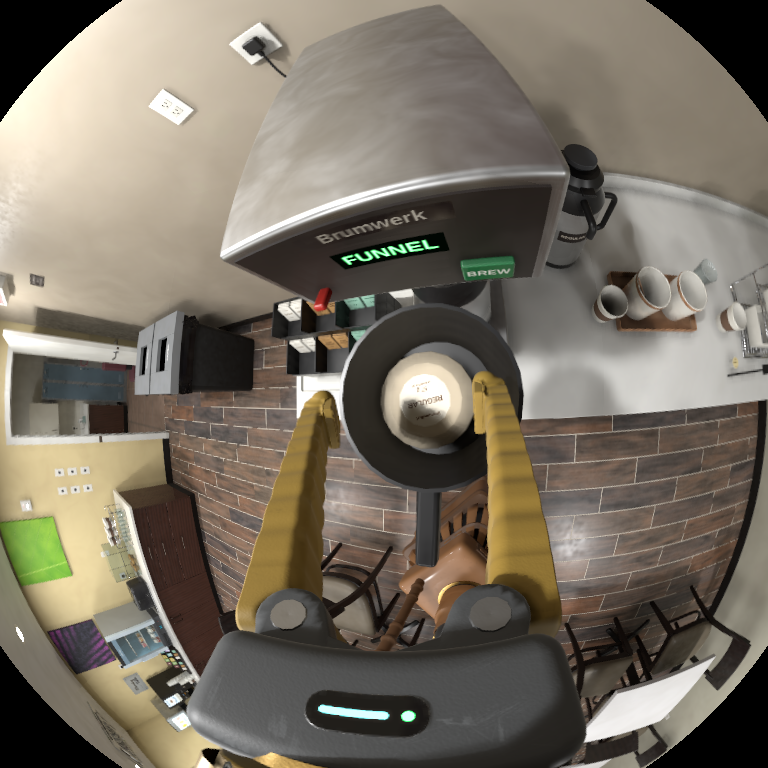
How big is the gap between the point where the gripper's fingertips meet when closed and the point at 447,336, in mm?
104

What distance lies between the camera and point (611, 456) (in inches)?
47.53

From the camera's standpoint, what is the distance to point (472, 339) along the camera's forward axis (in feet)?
0.881

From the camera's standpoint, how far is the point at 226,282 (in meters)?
1.406

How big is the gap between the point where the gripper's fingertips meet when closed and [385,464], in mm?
76

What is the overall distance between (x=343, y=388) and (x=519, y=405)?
168 mm

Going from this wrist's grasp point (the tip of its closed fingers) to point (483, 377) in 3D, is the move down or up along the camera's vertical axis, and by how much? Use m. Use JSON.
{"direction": "up", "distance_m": 0.022}

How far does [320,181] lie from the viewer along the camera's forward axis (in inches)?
5.27

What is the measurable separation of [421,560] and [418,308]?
0.830ft

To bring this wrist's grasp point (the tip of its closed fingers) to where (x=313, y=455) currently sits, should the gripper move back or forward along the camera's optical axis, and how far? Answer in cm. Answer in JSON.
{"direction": "back", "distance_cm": 9.3}

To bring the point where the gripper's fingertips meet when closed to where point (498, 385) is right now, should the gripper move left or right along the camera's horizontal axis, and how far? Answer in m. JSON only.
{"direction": "right", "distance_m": 0.069}

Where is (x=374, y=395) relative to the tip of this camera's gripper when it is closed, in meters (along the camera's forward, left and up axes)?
(0.083, 0.028, 0.004)

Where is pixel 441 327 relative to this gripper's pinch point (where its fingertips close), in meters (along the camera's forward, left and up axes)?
(0.046, -0.041, 0.075)

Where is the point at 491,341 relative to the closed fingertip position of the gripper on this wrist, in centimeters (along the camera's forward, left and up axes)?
(0.8, -8.1, 5.6)

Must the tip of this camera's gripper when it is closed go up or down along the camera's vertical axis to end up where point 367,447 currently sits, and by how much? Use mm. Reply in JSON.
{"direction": "down", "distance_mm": 47}

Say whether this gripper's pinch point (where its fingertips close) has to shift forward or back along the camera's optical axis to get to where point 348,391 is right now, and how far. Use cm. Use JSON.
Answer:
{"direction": "forward", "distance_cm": 5.2}

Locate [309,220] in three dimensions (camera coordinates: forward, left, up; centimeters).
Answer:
(13.9, 4.3, 9.4)

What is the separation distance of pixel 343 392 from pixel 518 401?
16.6 cm

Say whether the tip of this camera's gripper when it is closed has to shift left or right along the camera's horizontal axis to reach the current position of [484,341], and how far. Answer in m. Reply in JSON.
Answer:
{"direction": "right", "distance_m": 0.078}

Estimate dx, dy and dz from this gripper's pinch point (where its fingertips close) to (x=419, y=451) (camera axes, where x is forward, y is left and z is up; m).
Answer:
(0.075, -0.023, -0.059)
